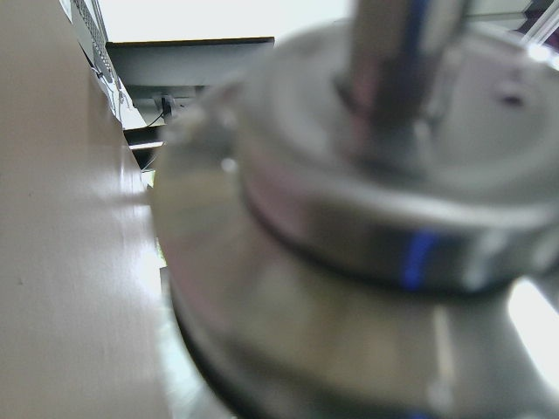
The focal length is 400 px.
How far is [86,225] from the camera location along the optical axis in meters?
0.576

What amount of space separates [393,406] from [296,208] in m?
0.090

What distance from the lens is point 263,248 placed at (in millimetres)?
186

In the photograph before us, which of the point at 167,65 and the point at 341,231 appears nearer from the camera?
the point at 341,231

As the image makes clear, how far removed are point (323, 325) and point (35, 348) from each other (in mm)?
337

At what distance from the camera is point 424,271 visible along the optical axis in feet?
0.576

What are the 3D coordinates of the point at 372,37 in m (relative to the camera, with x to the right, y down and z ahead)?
(0.047, -0.088, 0.208)

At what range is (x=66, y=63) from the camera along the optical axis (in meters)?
0.589

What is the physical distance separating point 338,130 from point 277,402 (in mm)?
135

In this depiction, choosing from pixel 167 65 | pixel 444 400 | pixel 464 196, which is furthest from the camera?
pixel 167 65

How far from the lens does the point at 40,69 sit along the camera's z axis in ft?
1.600

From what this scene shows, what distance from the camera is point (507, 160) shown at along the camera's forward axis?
0.208 meters

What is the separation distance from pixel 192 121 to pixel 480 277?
0.575 feet

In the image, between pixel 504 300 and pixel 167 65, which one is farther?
pixel 167 65

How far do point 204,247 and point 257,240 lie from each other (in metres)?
0.024

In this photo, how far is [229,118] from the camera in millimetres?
232

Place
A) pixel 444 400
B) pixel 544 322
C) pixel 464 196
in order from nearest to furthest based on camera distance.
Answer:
pixel 444 400 → pixel 544 322 → pixel 464 196

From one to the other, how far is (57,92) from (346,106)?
467 mm

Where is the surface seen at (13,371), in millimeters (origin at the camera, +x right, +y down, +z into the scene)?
(-222, 136, 334)

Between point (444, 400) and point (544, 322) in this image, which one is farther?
point (544, 322)

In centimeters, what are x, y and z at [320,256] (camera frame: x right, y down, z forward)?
(1.8, 2.2, 18.2)

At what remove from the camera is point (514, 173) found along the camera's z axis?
202 millimetres

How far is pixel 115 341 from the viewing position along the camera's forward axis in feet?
2.087
